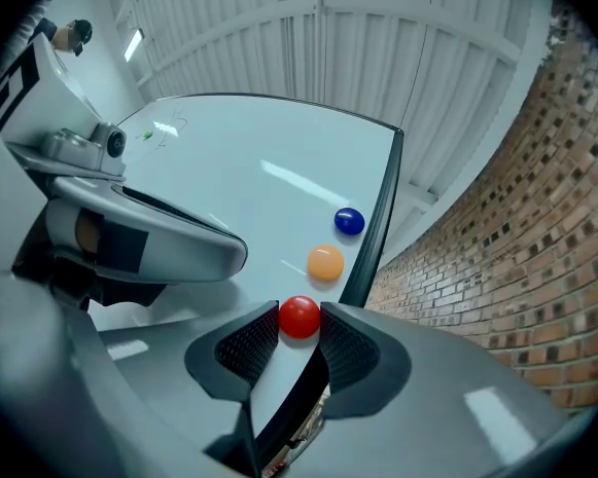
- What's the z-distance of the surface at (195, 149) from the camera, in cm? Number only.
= 20.5
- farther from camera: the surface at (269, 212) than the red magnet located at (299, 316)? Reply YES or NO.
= YES
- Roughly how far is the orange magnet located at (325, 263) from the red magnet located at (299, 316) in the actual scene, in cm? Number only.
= 4.5
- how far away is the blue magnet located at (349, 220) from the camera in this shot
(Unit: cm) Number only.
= 13.6
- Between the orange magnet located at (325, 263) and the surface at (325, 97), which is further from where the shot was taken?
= surface at (325, 97)
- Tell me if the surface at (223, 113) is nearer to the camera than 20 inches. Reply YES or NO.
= YES
